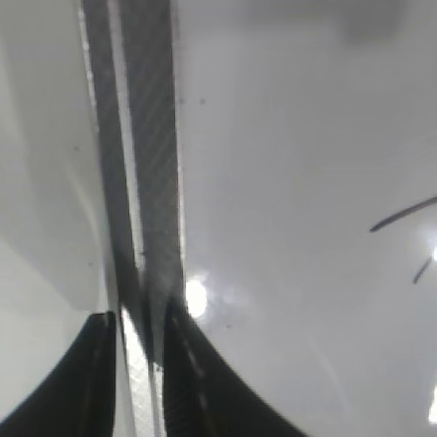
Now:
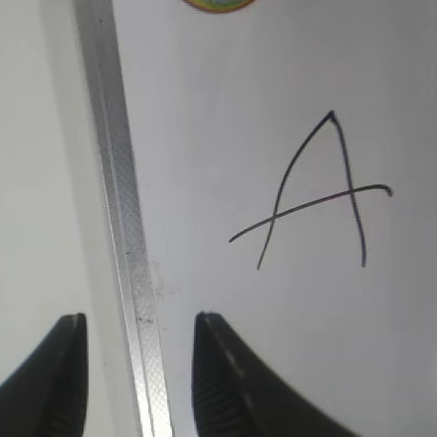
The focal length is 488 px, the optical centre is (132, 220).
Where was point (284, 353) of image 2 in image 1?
[402, 399]
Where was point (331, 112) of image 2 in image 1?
out of view
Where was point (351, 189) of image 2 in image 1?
out of view
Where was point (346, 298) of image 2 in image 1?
out of view
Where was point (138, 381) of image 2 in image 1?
out of view
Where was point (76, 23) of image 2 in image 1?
out of view
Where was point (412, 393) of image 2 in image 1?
out of view
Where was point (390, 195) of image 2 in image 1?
out of view
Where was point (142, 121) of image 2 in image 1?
out of view
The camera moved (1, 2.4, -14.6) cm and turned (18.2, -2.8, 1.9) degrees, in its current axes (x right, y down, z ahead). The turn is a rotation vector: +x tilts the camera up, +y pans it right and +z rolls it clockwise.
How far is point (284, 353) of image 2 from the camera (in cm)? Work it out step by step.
Match in image 1: (402, 399)
Lens distortion: small
Without the rotation = (402, 399) rotated by (-18.2, 2.8, -1.9) degrees = (502, 604)
Disparity in y = 604 - 353 = 251 px
Pixels from centre = 604 - 220 = 384 px
Depth = (focal length * move down - pixels from centre * move ahead) / disparity = (488 * 2.4 - 384 * (-14.6)) / 251 = (1171.2 - (-5606.4)) / 251 = 6777.6 / 251 = 27.0 cm
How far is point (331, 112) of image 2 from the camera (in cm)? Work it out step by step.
Match in image 1: out of view, so can't triangulate
Depth by eye ~ 24.3 cm
